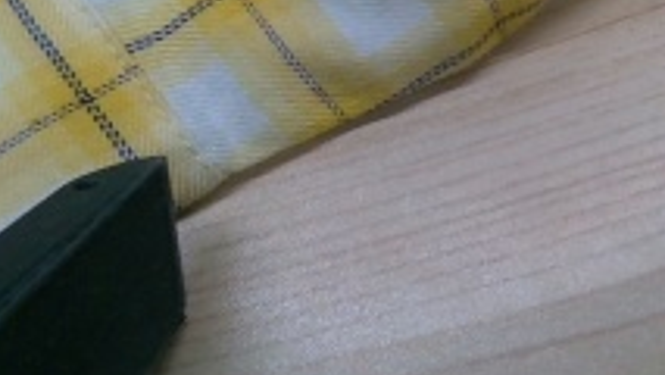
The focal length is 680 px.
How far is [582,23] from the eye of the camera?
112 millimetres

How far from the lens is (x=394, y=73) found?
0.104 metres

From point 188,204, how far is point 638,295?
67mm

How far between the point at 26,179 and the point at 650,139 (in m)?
0.093

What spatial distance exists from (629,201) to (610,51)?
1.08 inches

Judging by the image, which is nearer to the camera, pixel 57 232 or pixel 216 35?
pixel 57 232

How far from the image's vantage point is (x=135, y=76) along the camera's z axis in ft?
0.340

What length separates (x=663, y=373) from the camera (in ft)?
0.290

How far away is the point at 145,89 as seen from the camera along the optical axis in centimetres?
10.3

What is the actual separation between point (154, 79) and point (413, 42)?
39mm

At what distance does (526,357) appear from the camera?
9.2 cm

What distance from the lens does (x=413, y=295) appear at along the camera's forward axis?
0.098 meters

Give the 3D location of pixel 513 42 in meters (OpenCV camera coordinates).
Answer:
(0.031, -0.025, 0.112)

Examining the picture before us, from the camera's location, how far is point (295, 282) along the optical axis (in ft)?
0.331

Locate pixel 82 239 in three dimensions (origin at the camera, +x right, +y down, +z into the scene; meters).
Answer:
(-0.023, 0.005, 0.069)

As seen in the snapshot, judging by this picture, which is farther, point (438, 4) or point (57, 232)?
point (438, 4)

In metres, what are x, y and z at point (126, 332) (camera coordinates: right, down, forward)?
(-0.021, 0.015, 0.077)

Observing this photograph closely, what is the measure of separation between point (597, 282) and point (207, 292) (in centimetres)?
5.6

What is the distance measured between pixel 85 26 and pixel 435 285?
0.064m

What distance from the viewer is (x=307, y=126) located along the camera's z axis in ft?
0.346
